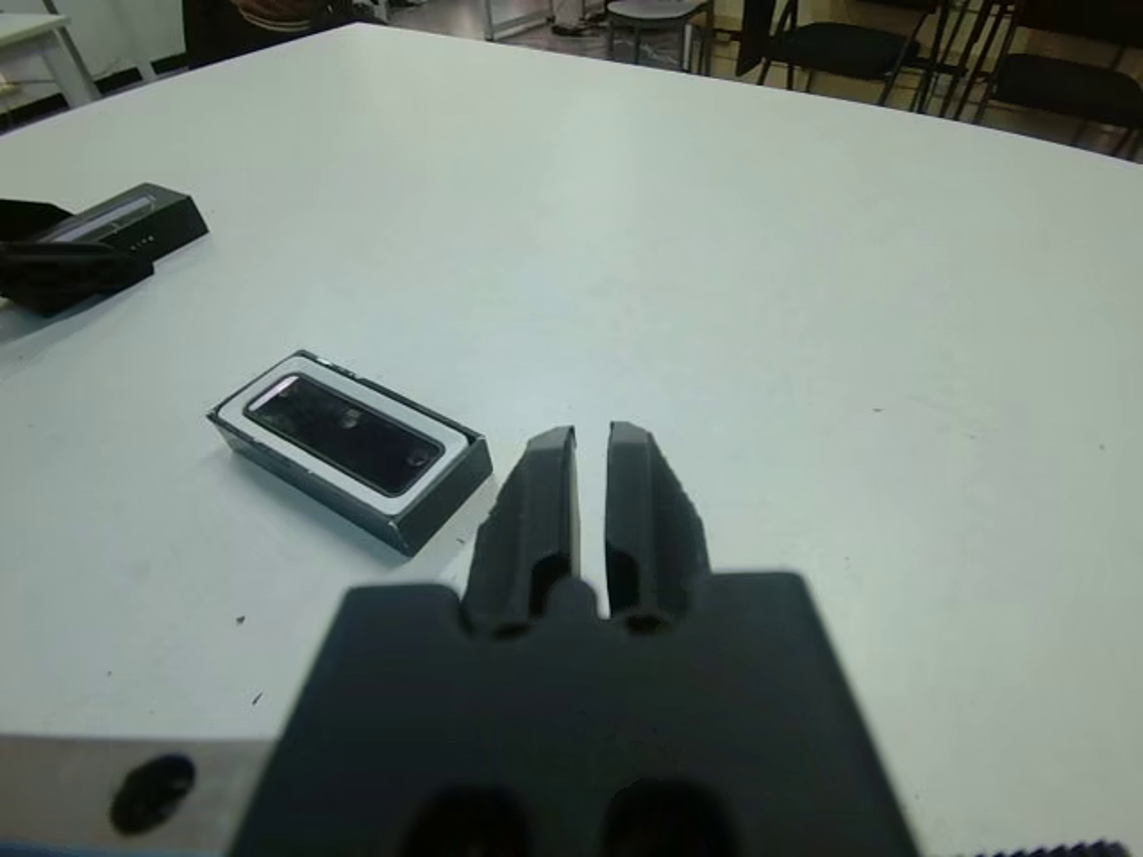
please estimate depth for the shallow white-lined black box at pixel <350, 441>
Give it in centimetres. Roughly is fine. 21 centimetres
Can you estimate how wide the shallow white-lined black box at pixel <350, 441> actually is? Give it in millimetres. 52 millimetres
